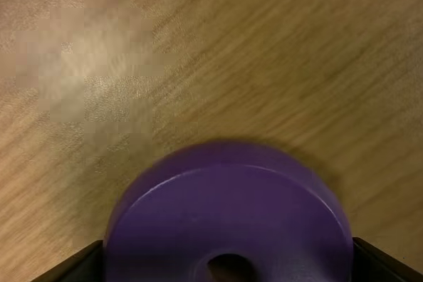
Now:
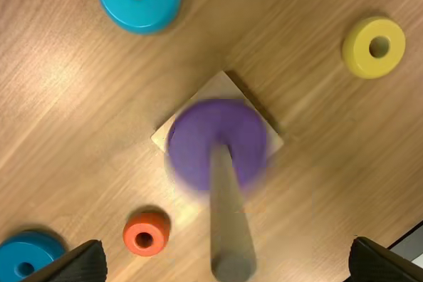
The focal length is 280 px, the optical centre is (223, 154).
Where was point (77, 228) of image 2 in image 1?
out of view
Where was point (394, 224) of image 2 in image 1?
out of view
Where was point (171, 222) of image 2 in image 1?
out of view
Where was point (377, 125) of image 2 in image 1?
out of view
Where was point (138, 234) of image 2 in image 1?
out of view
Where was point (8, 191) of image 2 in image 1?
out of view
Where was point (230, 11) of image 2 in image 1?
out of view
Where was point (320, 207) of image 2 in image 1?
out of view
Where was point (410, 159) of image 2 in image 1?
out of view
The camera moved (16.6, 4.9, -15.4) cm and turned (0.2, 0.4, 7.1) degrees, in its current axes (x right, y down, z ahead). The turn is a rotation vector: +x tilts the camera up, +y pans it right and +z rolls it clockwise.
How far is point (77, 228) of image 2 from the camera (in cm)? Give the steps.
Match in image 1: out of view, so can't triangulate
Depth by eye ~ 28.0 cm
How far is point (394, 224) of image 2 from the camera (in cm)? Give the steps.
Match in image 1: out of view, so can't triangulate
Depth by eye ~ 29.6 cm
